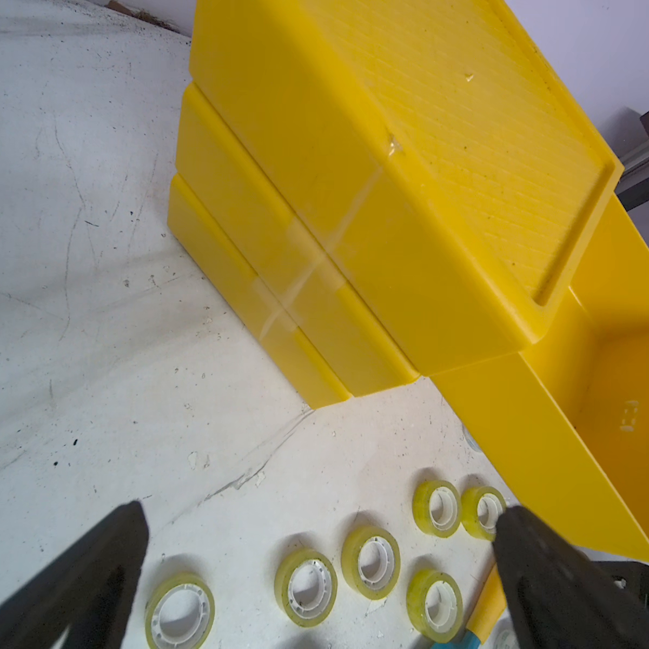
breadth of the yellow roll located at (x=372, y=580) (cm)	5.3
range to the yellow roll located at (x=372, y=580) (cm)	30.4
